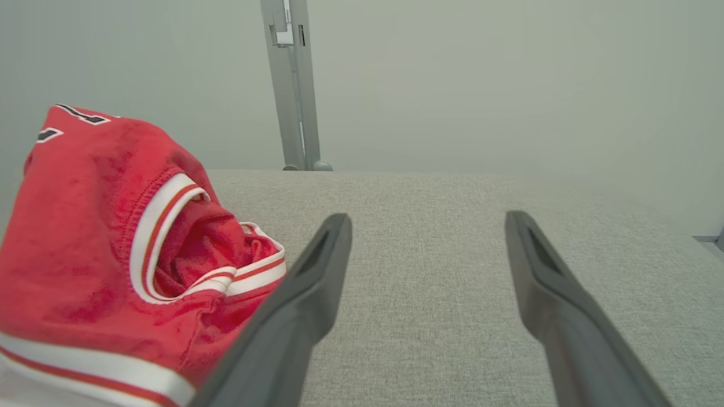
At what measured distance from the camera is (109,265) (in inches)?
8.29

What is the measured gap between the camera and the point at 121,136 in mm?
259

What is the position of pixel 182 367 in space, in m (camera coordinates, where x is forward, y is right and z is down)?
(0.169, -0.073, 0.067)

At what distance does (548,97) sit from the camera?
55.4cm

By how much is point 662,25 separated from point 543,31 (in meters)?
0.177

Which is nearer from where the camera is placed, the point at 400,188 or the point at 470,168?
the point at 400,188

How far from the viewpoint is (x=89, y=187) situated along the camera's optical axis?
8.89 inches

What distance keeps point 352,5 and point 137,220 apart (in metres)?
0.420

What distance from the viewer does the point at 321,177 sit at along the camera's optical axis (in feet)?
1.498

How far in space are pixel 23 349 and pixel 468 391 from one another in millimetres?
209

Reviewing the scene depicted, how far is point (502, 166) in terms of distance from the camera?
616mm

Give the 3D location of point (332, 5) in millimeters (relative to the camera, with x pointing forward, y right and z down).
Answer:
(535, -41, -275)

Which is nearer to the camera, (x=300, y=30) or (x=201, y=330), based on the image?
(x=201, y=330)

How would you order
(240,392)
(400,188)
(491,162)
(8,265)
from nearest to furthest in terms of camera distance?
(240,392), (8,265), (400,188), (491,162)

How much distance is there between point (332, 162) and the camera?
64.5 cm

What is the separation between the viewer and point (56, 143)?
0.775ft

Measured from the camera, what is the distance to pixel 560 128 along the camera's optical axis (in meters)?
0.577

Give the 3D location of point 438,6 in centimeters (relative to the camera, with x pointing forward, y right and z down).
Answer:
(51.4, 10.5, -27.1)

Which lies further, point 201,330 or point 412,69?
point 412,69

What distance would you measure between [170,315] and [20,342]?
0.183ft

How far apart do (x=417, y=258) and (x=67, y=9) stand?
25.17 inches

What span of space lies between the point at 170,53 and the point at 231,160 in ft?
0.593

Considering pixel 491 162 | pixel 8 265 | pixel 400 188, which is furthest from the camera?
pixel 491 162
